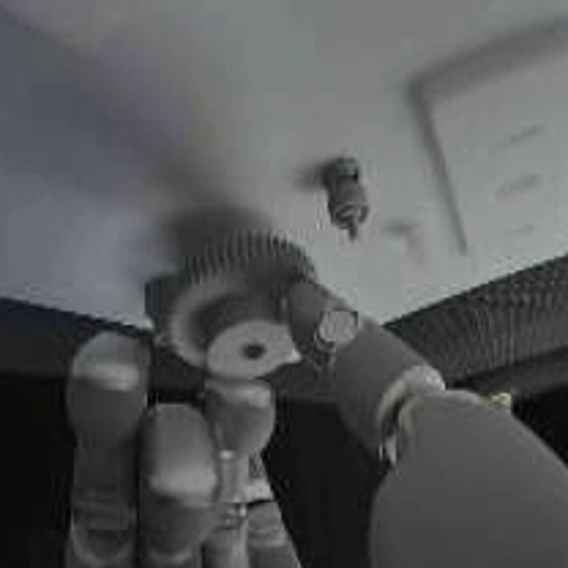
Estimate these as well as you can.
- From the camera's point of view, is the short peg more than 20 cm away? Don't guess: give "N/A" if it isn't shown.
- No.
- Please tell me the depth of the spot at [181, 143] as seen from the camera. Use centimetres. Answer in a sentence.
- It's 10.5 cm away.
- Where in the image do you see the board, and how far from the camera (in centimetres)? Don't guess: give "N/A" if it isn't shown.
- [225, 15], 7.6 cm
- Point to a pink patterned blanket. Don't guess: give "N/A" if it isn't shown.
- N/A
